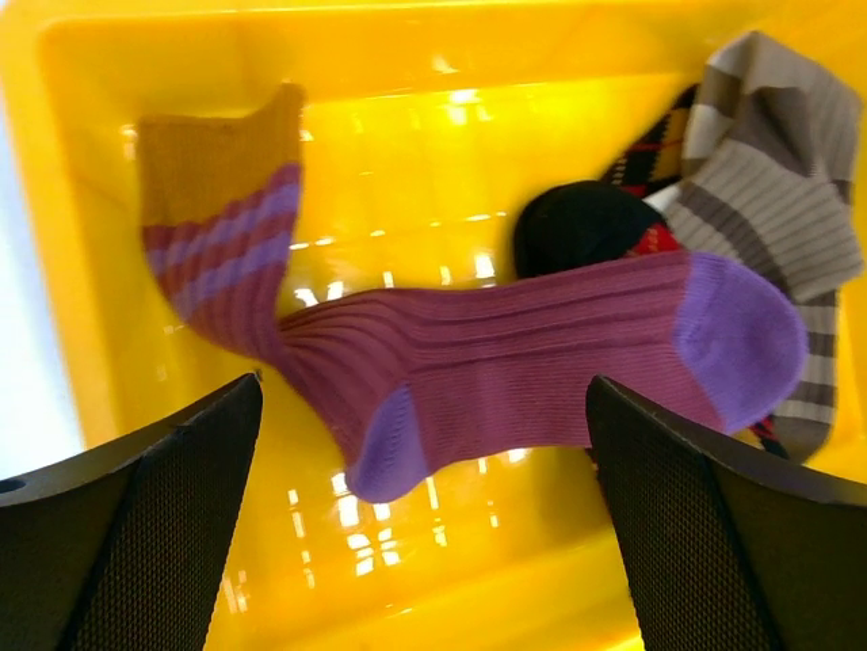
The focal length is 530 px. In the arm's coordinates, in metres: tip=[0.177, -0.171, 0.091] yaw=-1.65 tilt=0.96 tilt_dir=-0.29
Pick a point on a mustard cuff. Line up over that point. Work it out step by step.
Mustard cuff: at (217, 168)
Going straight down, the gripper lands at: (383, 384)
Error right in the image ≈ -0.060 m
Error up in the image ≈ 0.078 m
Image right, in the arm's axes = (cos(yaw), sin(yaw)) = (cos(-1.65), sin(-1.65)) = (-0.079, -0.997)
Image up, in the arm's axes = (-sin(yaw), cos(yaw)) = (0.997, -0.079)
Move = error right × image right + error up × image up = -0.060 × (-0.079, -0.997) + 0.078 × (0.997, -0.079) = (0.083, 0.054) m
New position = tip + move = (0.177, -0.171) + (0.083, 0.054) = (0.260, -0.117) m
Distance to move = √(0.083² + 0.054²) = 0.099 m
Lined up to begin with (within 0.02 m)? 0.099 ≥ 0.02, so no
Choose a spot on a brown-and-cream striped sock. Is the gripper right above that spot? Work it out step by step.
Brown-and-cream striped sock: at (786, 204)
Going straight down, the gripper lands at: (383, 384)
Error right in the image ≈ 0.162 m
Error up in the image ≈ 0.073 m
Image right, in the arm's axes = (cos(yaw), sin(yaw)) = (cos(-1.65), sin(-1.65)) = (-0.079, -0.997)
Image up, in the arm's axes = (-sin(yaw), cos(yaw)) = (0.997, -0.079)
Move = error right × image right + error up × image up = 0.162 × (-0.079, -0.997) + 0.073 × (0.997, -0.079) = (0.060, -0.167) m
New position = tip + move = (0.177, -0.171) + (0.060, -0.167) = (0.237, -0.338) m
Distance to move = √(0.060² + (-0.167)²) = 0.177 m
Lined up (within 0.02 m)? 0.177 ≥ 0.02, so no
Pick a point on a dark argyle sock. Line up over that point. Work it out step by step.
Dark argyle sock: at (596, 224)
Going straight down, the gripper lands at: (383, 384)
Error right in the image ≈ 0.086 m
Error up in the image ≈ 0.064 m
Image right, in the arm's axes = (cos(yaw), sin(yaw)) = (cos(-1.65), sin(-1.65)) = (-0.079, -0.997)
Image up, in the arm's axes = (-sin(yaw), cos(yaw)) = (0.997, -0.079)
Move = error right × image right + error up × image up = 0.086 × (-0.079, -0.997) + 0.064 × (0.997, -0.079) = (0.057, -0.091) m
New position = tip + move = (0.177, -0.171) + (0.057, -0.091) = (0.234, -0.262) m
Distance to move = √(0.057² + (-0.091)²) = 0.107 m
Lined up to begin with (within 0.02 m)? 0.107 ≥ 0.02, so no
